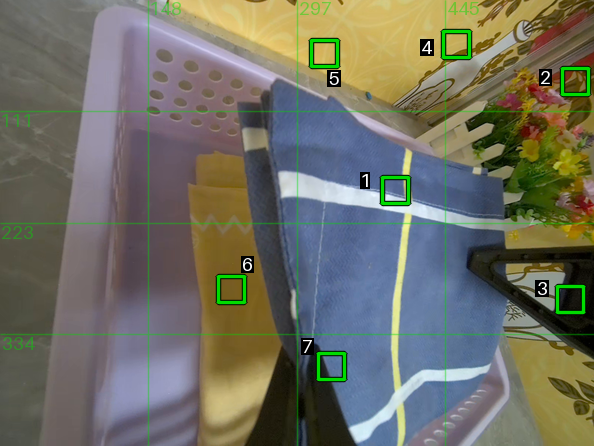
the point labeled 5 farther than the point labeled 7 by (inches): 10
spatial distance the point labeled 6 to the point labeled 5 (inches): 14
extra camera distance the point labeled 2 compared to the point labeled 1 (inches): 12
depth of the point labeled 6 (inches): 7
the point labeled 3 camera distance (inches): 7
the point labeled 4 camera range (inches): 16
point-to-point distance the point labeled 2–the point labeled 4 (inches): 10
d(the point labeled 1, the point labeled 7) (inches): 4
